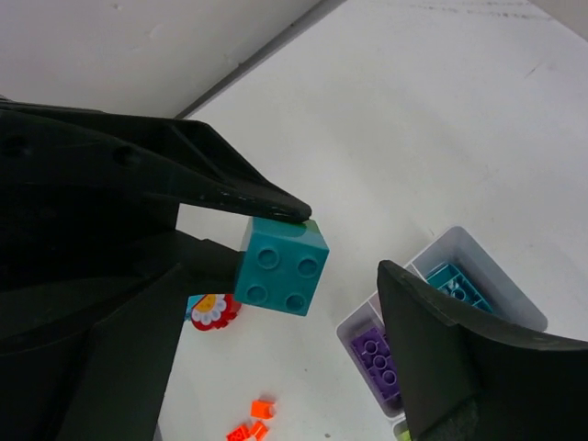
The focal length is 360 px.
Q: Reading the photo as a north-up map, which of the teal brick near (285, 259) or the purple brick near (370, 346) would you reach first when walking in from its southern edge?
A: the purple brick
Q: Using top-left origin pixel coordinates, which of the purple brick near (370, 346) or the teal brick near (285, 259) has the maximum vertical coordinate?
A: the purple brick
